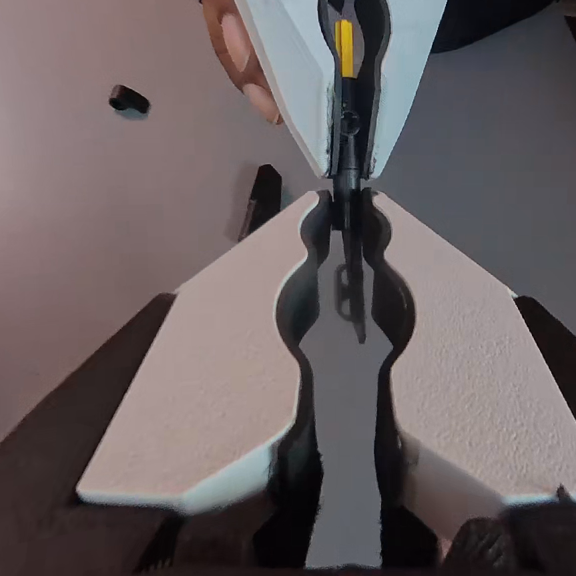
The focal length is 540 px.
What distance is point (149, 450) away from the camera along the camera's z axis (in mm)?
73

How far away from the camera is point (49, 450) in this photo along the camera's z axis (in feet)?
0.246

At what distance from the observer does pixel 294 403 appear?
0.077 meters

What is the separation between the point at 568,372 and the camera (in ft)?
0.256

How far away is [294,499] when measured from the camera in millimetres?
174

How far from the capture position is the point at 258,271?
10.4 centimetres

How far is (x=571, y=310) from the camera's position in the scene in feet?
0.731

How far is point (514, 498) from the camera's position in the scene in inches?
2.49
